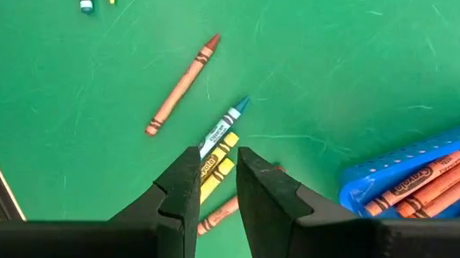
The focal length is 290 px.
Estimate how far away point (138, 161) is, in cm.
22.6
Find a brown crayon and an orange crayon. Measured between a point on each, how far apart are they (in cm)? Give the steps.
Brown crayon: pixel (202, 57), depth: about 20.6 cm
Orange crayon: pixel (420, 199), depth: about 17.8 cm
Gap across the image: about 16.7 cm
Depth gap = 20.6 - 17.8 = 2.8 cm
Straight-line distance = sqrt(gap across the image^2 + depth gap^2) = sqrt(16.7^2 + 2.8^2) = 16.9 cm
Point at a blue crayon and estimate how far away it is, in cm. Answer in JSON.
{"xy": [236, 111], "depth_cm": 20.3}
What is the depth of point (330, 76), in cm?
19.7
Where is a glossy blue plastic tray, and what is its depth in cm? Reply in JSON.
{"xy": [374, 176], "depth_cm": 14.3}
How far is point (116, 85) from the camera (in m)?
0.23
